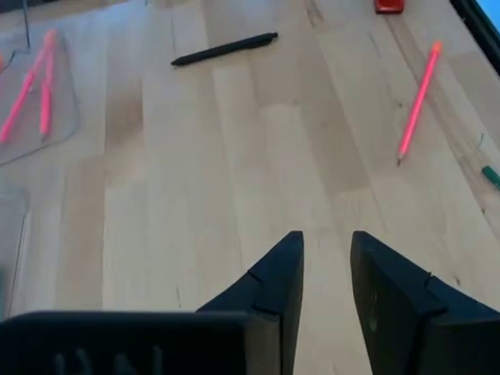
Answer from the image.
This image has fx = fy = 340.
Operator: Is it accurate to tell a viewer of this photo that the black pen at column 258, row 41 sits on the left side of the pink pencil at column 409, row 130?
Robot: yes
Operator: Would a leftward sideways sweep of the gripper, in the camera's view, be the direction that could clip the pink pencil at column 409, row 130?
Robot: no
